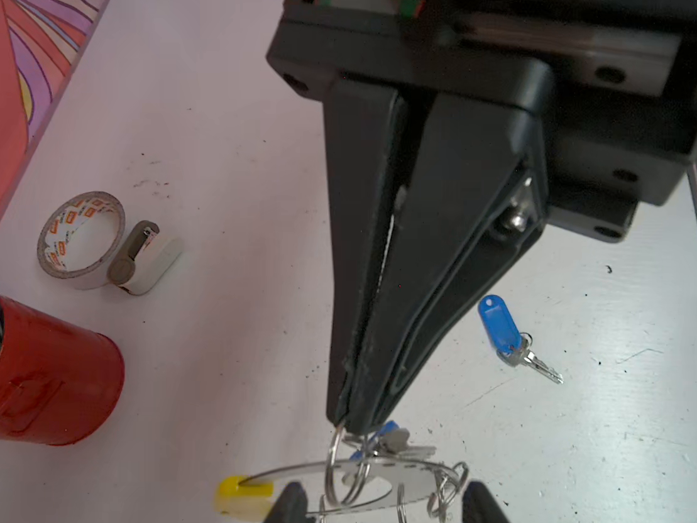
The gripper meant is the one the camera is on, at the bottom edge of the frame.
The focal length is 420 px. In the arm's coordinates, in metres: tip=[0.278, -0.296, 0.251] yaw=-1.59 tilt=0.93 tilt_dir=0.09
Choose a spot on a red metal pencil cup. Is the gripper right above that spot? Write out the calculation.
Red metal pencil cup: pixel (39, 381)
Spot straight below the gripper: (427, 498)
Gap right in the image ≈ -0.259 m
Gap up in the image ≈ 0.069 m
Image right, in the arm's axes = (cos(yaw), sin(yaw)) = (cos(-1.59), sin(-1.59)) = (-0.019, -1.000)
Image up, in the arm's axes = (-sin(yaw), cos(yaw)) = (1.000, -0.019)
Move = gap right × image right + gap up × image up = -0.259 × (-0.019, -1.000) + 0.069 × (1.000, -0.019) = (0.074, 0.258) m
Target = tip + move = (0.278, -0.296) + (0.074, 0.258) = (0.352, -0.038) m
Distance to move = √(0.074² + 0.258²) = 0.268 m
Lined up (within 0.02 m)? 0.268 ≥ 0.02, so no
